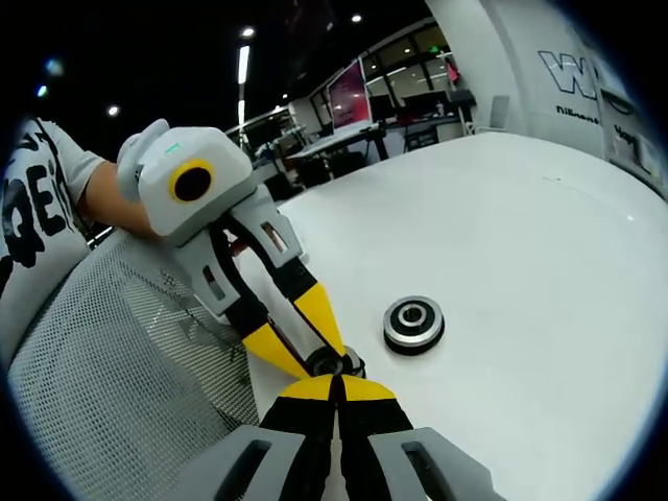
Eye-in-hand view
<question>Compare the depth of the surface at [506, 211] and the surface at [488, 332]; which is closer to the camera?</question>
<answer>The closer one is the surface at [488, 332].</answer>
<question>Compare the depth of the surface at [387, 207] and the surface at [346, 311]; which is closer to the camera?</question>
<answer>The closer one is the surface at [346, 311].</answer>
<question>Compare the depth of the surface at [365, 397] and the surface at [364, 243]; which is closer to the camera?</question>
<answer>The closer one is the surface at [365, 397].</answer>
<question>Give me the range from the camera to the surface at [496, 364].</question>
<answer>Depth: 4.1 inches.</answer>
